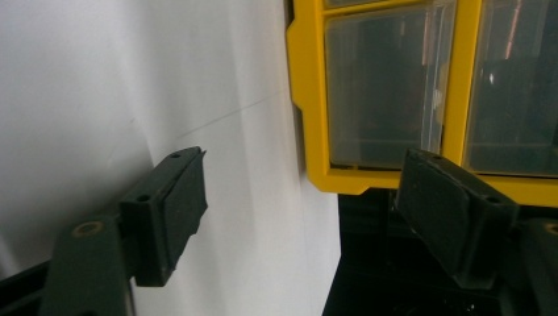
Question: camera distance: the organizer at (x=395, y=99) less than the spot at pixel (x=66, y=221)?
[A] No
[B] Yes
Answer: [A]

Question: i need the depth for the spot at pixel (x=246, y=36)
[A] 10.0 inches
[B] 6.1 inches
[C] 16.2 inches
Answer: [B]

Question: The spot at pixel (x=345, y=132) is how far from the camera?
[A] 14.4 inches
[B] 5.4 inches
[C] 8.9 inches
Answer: [C]

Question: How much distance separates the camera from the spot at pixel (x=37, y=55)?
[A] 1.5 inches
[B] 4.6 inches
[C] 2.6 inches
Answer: [C]

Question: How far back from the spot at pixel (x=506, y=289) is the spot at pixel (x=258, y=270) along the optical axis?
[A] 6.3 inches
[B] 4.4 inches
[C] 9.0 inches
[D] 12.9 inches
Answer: [B]

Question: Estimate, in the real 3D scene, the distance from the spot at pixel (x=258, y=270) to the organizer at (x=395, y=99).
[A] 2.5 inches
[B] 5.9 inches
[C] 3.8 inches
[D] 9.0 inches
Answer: [B]

